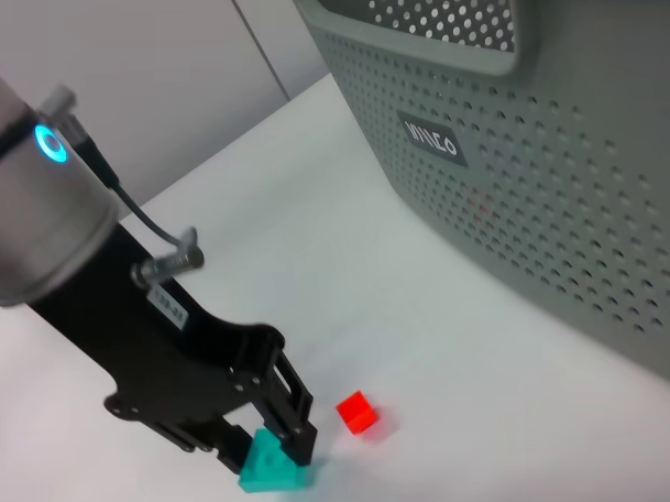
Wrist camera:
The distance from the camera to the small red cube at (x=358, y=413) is 13.0 inches.
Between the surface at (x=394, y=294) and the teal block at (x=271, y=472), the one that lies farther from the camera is the surface at (x=394, y=294).
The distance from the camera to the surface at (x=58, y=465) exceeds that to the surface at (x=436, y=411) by 4.4 inches.
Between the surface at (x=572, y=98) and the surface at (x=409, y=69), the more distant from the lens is the surface at (x=409, y=69).
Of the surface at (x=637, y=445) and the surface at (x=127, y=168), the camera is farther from the surface at (x=127, y=168).
